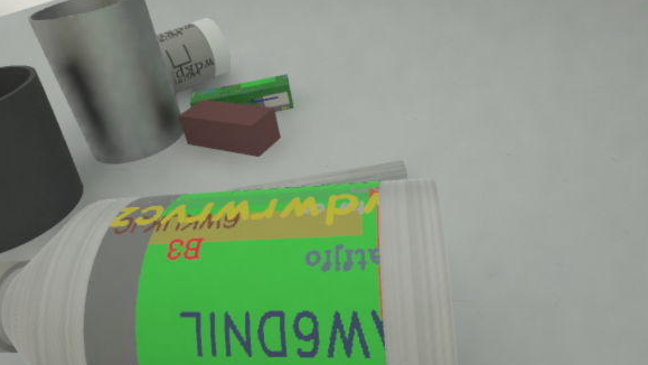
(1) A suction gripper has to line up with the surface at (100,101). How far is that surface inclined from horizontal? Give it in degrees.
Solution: 89
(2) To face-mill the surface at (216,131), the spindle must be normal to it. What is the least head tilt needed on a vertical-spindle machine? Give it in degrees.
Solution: 90
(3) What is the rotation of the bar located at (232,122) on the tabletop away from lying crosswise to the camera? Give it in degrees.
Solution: 29
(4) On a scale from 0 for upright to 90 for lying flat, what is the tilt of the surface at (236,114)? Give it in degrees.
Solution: 90
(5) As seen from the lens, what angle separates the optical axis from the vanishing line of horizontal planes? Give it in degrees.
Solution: 34
